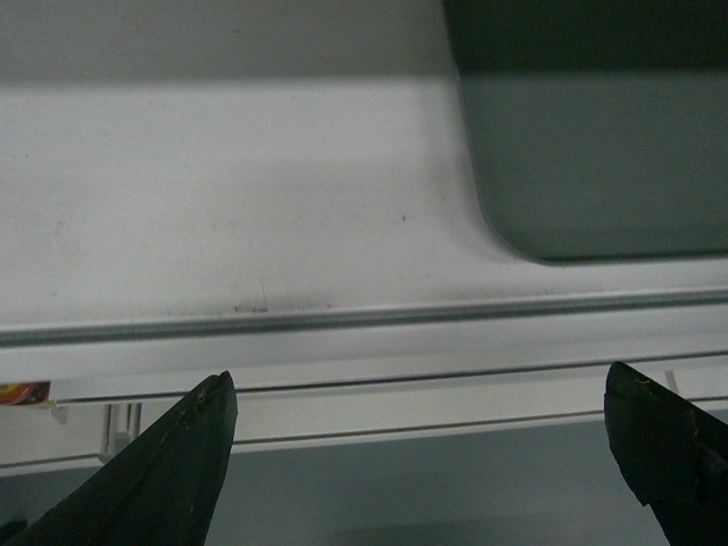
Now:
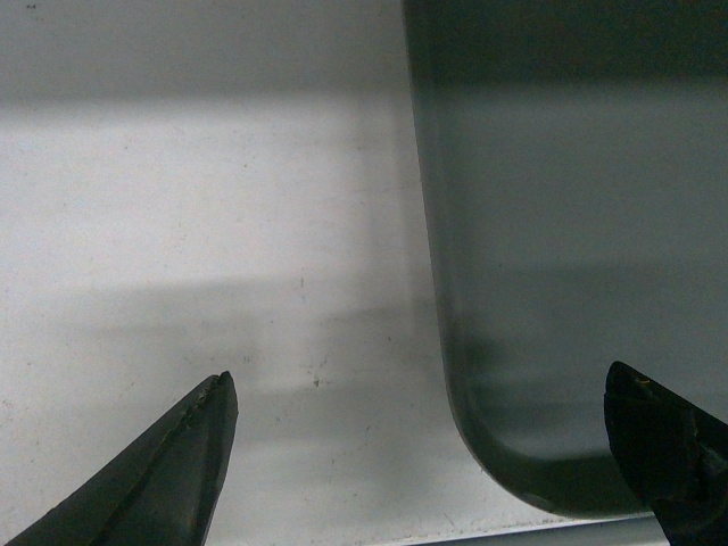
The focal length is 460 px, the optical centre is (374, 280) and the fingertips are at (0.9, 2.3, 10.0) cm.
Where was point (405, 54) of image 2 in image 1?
[449, 51]
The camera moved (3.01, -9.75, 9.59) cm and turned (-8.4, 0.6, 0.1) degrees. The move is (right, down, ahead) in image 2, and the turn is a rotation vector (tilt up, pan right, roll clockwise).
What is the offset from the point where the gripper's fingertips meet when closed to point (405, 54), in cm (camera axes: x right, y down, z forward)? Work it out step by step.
Same point in image 1: (449, 51)
Lens distortion: small
Corrected for the turn = (449, 51) rotated by (8.4, -0.6, -0.1) degrees = (450, -40)
Disparity in y = -40 - 54 = -94 px
Pixels from centre = -40 - 280 = -320 px
Depth = (focal length × move down - pixels from centre × move ahead) / disparity = (460 × (-9.75) - (-320) × 9.59) / (-94) = (-4485 - (-3068.8)) / (-94) = -1416.2 / (-94) = 15.1 cm
Right of the camera = (x - centre x) × depth / focal length = (405 - 374) × 15.1 / 460 = 1.0 cm
Down from the camera = (y - centre y) × depth / focal length = (54 - 280) × 15.1 / 460 = -7.4 cm
Offset = (right, down, depth) - fingertips = (1.0, -7.4, 15.1) - (0.9, 2.3, 10.0) = (0.1, -9.7, 5.1) cm
Would closing now pinch that exact spot? no
